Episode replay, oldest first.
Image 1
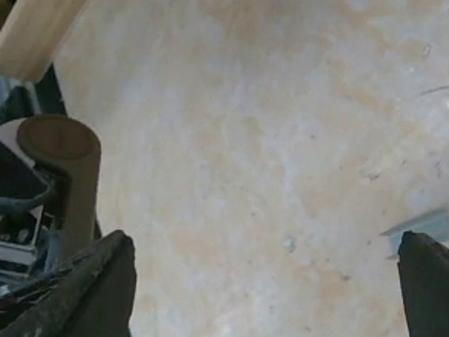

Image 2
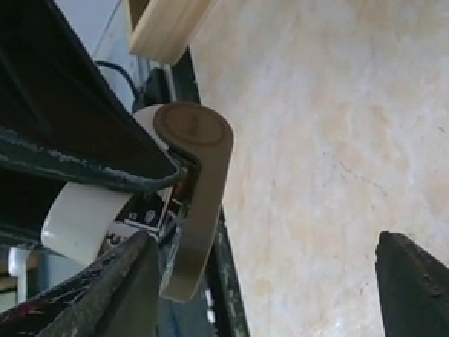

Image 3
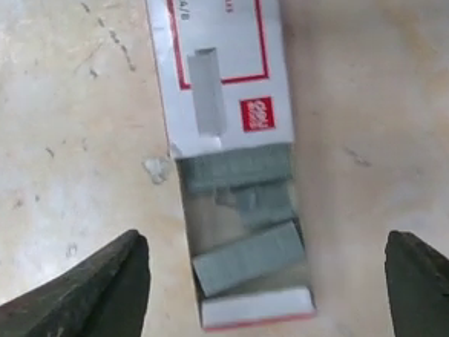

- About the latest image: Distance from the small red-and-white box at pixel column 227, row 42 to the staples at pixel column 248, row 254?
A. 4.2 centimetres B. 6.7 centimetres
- B
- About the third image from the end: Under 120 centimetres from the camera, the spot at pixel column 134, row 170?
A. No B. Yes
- B
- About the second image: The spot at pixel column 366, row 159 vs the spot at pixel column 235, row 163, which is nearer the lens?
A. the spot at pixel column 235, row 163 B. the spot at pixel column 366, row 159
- B
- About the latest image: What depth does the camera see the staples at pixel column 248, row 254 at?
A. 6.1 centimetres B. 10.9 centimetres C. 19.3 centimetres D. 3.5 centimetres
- C
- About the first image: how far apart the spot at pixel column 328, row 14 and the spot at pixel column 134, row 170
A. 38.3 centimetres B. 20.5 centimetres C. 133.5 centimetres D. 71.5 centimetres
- B
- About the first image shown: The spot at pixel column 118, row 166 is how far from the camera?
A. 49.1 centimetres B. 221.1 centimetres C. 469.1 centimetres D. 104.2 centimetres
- A
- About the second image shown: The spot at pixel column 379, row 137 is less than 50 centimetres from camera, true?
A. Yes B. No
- A
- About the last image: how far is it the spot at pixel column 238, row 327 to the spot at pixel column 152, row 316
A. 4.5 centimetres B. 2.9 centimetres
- B
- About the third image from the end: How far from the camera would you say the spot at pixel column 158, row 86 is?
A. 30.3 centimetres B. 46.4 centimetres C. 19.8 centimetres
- B
